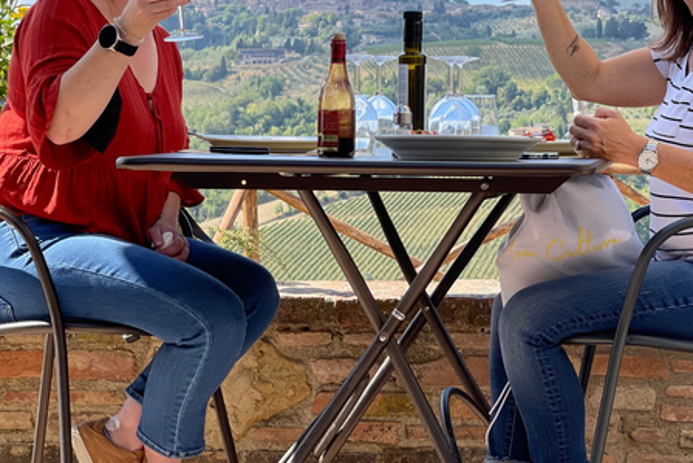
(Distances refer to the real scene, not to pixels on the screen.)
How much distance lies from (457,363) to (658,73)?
0.79m

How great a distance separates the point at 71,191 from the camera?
7.38 feet

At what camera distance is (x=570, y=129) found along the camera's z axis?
6.55ft

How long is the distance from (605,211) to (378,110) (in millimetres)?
517

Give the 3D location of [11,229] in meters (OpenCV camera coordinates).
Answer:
(-0.65, 0.00, 2.24)

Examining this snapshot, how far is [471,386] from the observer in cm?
250

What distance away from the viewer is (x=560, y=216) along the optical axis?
2065 millimetres

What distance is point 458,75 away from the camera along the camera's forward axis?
2.24m

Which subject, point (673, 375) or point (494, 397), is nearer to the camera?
point (494, 397)

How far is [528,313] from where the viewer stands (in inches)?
79.9

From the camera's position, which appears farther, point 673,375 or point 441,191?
point 673,375

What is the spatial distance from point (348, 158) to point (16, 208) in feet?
2.49

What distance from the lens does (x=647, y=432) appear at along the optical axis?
2710mm

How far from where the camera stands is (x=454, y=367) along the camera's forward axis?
249 centimetres

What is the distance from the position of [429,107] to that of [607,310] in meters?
0.58

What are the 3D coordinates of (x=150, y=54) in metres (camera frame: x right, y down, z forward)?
(-0.42, -0.38, 2.46)

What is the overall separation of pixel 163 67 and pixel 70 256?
0.57 metres

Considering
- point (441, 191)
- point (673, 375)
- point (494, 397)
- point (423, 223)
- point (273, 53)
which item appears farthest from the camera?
point (273, 53)

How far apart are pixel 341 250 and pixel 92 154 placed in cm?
52

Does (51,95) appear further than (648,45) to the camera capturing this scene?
No

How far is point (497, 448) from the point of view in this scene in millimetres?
2193

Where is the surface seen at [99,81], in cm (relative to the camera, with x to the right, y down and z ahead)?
(-44, -27, 203)

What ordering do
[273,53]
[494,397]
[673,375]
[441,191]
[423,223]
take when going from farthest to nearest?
1. [273,53]
2. [423,223]
3. [673,375]
4. [494,397]
5. [441,191]
